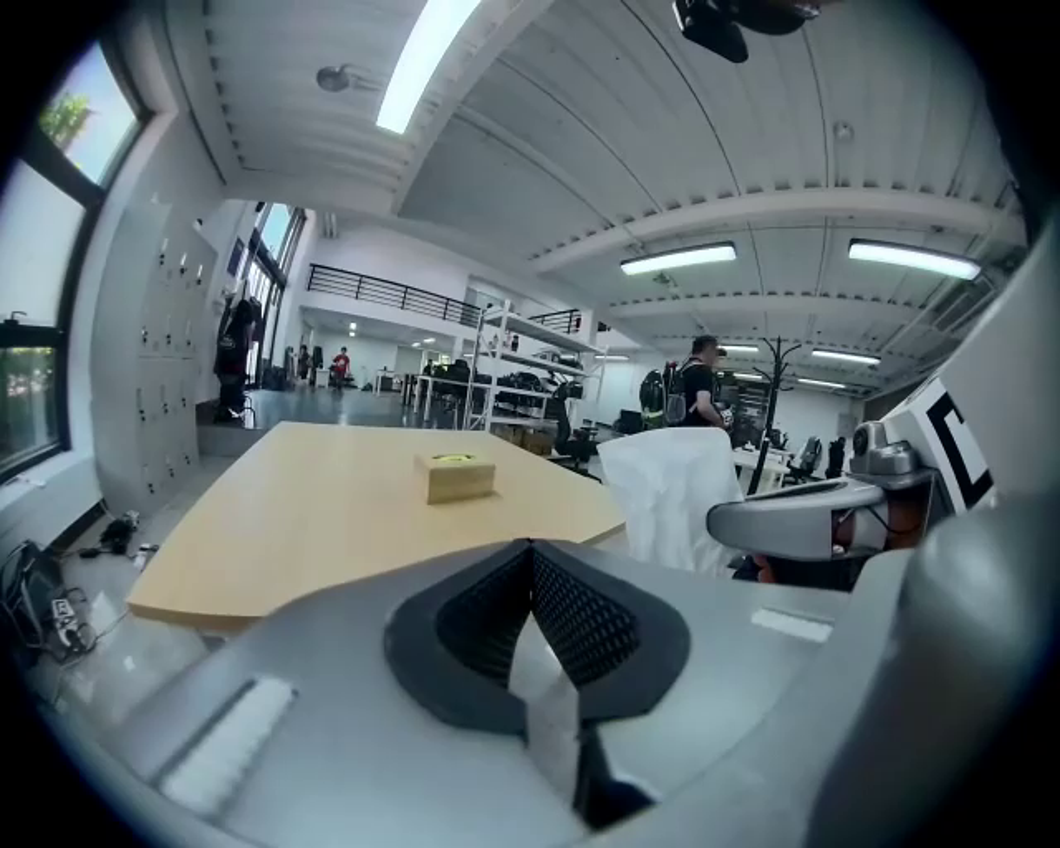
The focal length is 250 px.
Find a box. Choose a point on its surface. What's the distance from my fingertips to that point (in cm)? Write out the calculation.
Where the fingertips would meet: pixel (546, 535), depth ≈ 11.0 cm
Box: pixel (459, 479), depth ≈ 51.3 cm
Forward = object depth - fingertip depth = 51.3 - 11.0 = 40.3 cm
Right of the fingertips ≈ -15.6 cm
Down from the fingertips ≈ 7.1 cm
Straight-line distance = √(forward² + right² + down²) = √(40.3² + (-15.6)² + 7.1²) = 43.8 cm
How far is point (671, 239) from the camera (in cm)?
202.1
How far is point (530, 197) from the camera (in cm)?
189.1
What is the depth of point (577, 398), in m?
3.559
